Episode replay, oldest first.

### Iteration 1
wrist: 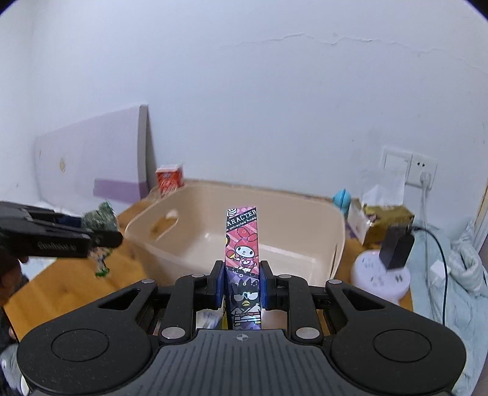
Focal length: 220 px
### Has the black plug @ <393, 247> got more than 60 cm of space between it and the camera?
no


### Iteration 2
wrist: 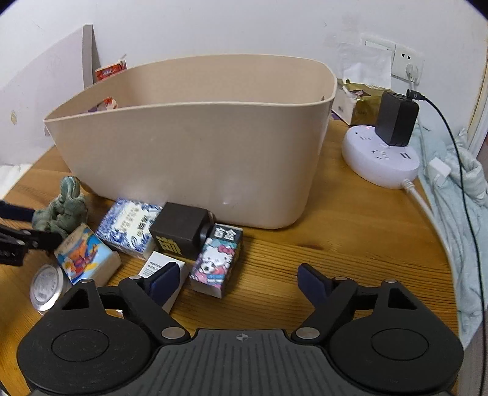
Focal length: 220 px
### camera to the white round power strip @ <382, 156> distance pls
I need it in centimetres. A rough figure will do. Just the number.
23

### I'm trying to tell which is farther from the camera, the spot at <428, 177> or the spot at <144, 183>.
spot at <428, 177>

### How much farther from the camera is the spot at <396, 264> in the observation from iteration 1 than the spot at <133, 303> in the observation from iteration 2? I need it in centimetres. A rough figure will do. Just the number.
24


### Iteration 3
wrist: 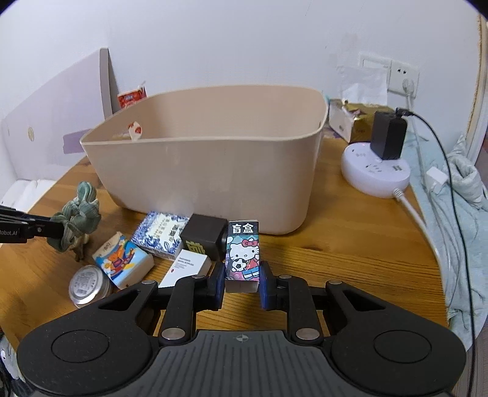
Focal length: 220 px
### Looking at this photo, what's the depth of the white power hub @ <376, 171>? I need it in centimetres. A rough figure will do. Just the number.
27

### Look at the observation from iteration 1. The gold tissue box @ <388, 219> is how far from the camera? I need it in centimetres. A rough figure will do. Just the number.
40


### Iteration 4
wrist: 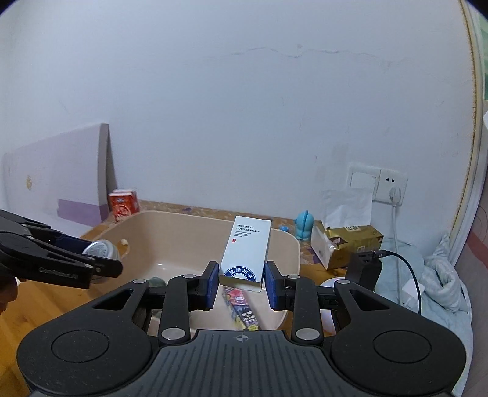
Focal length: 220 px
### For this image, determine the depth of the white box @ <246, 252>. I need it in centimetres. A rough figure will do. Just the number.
14

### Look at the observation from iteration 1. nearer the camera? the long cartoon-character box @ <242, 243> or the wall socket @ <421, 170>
long cartoon-character box

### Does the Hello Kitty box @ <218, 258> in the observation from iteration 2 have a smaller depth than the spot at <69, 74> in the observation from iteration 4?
yes

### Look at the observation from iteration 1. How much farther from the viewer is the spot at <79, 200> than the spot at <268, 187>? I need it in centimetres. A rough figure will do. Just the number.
34

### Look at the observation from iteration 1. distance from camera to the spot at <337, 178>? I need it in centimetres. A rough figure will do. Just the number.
59

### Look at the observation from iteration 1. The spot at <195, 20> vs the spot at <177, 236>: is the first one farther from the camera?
yes

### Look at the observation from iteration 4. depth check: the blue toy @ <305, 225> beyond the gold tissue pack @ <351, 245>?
yes

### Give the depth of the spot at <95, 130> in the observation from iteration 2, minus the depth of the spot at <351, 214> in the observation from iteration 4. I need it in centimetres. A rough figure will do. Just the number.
-31

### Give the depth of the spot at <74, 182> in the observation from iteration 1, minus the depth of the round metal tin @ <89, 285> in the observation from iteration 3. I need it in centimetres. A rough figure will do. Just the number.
82

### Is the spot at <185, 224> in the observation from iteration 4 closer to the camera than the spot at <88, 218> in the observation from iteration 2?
no

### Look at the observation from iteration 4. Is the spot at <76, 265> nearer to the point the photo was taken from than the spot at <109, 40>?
yes

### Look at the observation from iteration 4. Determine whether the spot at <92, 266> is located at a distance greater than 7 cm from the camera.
yes

